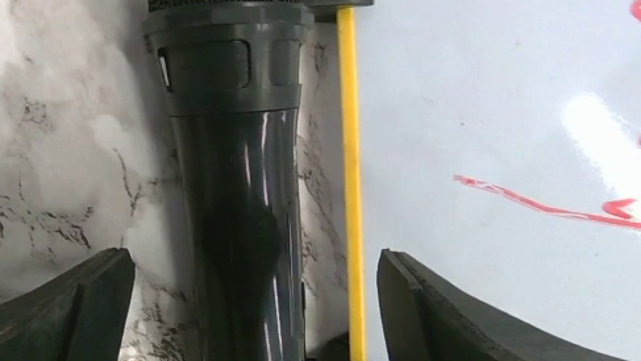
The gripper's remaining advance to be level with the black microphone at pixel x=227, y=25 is 4.0 cm.
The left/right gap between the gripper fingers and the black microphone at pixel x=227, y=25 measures 0.6 cm left.
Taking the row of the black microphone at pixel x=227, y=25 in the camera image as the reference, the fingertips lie below it.
